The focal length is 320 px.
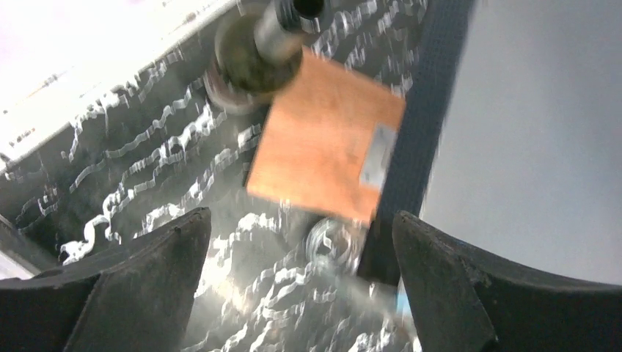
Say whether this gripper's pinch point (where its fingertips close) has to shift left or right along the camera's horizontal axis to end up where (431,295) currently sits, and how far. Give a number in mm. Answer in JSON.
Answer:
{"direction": "right", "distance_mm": 45}

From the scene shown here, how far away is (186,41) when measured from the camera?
412mm

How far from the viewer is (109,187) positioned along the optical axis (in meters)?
0.404

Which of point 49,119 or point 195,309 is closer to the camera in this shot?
point 49,119

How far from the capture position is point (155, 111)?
1.346ft

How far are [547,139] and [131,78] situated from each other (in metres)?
0.437

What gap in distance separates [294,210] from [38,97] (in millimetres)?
357

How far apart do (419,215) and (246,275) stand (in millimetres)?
367

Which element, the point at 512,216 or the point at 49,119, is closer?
the point at 512,216

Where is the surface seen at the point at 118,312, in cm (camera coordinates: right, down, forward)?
(-4.6, 3.3, 7.7)

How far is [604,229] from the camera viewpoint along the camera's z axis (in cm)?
25.0

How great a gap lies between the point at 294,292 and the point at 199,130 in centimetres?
29.6

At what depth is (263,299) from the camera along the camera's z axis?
50.4 cm

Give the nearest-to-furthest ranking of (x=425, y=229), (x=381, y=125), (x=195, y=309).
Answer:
(x=425, y=229) → (x=195, y=309) → (x=381, y=125)

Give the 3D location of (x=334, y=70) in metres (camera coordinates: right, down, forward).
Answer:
(0.045, -0.163, 0.477)

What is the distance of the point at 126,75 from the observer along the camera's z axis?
1.290ft

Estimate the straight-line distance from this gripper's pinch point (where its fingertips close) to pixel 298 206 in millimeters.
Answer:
354

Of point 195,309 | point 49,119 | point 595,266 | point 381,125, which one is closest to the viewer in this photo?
point 595,266

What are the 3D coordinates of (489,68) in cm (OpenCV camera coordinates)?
(11.2, -6.7, 19.0)

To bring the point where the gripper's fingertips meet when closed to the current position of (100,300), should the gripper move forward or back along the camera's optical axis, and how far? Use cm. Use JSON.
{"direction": "back", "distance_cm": 7.9}

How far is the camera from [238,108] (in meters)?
0.428

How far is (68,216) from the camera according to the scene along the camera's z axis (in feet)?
1.288

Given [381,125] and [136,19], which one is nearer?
[136,19]

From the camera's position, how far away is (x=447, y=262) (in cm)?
9.3

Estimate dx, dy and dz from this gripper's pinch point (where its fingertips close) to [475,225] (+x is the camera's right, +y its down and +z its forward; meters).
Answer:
(0.108, 0.011, 0.047)

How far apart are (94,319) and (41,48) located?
425 millimetres

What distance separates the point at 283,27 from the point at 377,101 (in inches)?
13.11
